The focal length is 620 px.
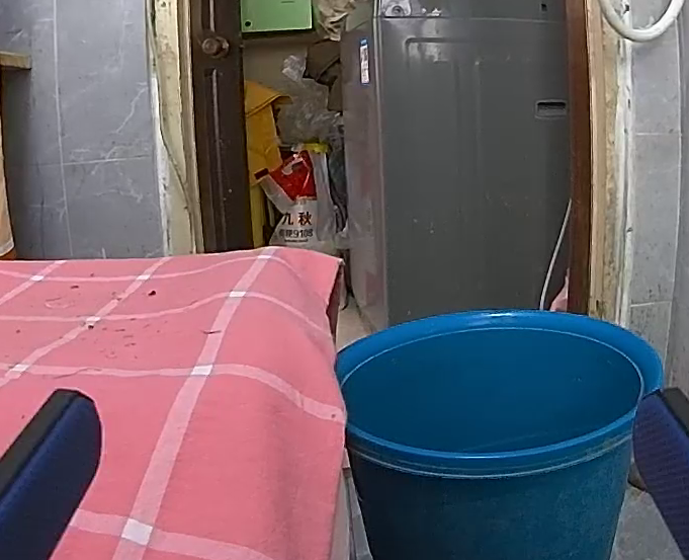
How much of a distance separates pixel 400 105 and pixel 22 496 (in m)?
1.23

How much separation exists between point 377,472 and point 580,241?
79.5 cm

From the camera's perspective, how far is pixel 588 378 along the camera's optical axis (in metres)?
0.51

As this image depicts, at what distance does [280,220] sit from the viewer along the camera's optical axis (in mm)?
1831

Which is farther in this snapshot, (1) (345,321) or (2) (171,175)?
(1) (345,321)

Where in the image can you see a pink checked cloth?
[41,381]

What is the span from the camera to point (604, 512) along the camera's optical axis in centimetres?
39.0

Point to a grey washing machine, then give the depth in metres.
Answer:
[457, 145], 1.274 metres

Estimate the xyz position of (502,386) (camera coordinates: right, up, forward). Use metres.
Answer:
(0.150, -0.103, 0.577)

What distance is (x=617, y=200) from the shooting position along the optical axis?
0.95 meters

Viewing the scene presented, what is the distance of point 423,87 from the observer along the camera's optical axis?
48.59 inches

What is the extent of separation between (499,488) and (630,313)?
767 mm

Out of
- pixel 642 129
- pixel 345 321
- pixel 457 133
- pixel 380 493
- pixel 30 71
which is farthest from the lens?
pixel 345 321

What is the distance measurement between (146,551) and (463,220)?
46.87 inches

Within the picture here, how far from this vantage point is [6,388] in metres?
0.27

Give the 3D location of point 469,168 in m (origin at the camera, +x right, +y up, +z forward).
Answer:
(0.267, 0.235, 1.289)

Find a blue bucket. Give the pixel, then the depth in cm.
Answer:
(493, 489), 35.0 cm

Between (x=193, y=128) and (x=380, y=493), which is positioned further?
(x=193, y=128)

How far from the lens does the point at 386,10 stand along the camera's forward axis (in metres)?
1.18

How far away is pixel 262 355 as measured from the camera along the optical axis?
0.31 metres
